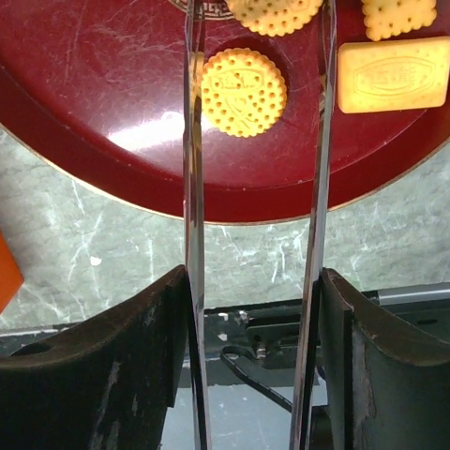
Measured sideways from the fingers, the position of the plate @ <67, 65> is 4 inches left.
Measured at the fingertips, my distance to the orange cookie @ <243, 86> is 4 inches.
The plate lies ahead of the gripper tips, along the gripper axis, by 5 inches.
